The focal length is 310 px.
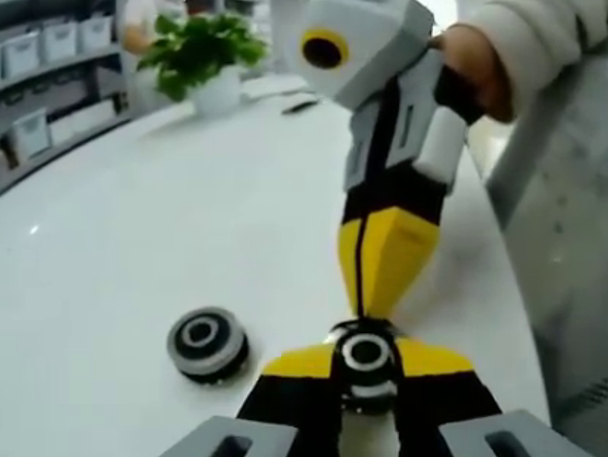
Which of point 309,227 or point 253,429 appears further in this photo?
point 309,227

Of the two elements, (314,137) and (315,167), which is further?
(314,137)

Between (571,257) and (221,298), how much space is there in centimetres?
25.0

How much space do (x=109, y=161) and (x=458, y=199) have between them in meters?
0.680

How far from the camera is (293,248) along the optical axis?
0.232 m

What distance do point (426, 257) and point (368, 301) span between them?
0.031 meters

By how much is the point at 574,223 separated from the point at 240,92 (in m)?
0.859

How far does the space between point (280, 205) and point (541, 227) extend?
0.236 meters

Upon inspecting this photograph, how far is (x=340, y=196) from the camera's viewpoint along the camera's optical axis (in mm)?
289

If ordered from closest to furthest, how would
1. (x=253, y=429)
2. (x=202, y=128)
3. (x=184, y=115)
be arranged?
(x=253, y=429)
(x=202, y=128)
(x=184, y=115)

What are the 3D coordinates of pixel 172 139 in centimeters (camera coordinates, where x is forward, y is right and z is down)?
(64.1, -30.1, -18.9)

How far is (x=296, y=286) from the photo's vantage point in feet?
0.644

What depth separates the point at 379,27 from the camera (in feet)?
0.418

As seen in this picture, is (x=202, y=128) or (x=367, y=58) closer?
(x=367, y=58)

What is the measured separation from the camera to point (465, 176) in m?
0.292

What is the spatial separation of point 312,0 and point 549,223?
0.786 feet

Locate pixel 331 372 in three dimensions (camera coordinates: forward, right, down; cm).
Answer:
(9.3, 0.7, 4.6)

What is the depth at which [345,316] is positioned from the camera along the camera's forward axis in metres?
0.168

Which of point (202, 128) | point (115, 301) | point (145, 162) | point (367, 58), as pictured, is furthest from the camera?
point (202, 128)

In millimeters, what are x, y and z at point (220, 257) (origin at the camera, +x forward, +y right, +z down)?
(236, -65, 23)

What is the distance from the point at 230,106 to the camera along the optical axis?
799 mm

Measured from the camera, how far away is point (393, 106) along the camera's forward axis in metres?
0.162

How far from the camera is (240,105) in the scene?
0.879 meters
